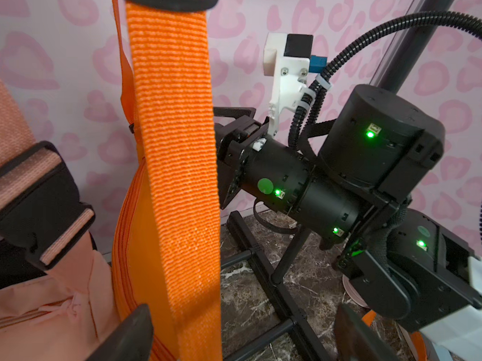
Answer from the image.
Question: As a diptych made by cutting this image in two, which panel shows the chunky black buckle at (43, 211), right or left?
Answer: left

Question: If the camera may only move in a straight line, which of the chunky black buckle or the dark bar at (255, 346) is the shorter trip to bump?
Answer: the chunky black buckle

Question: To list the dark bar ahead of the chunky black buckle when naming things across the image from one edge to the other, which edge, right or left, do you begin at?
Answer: right

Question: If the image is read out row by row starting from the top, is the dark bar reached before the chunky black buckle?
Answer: no

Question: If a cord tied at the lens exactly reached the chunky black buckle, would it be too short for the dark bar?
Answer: yes

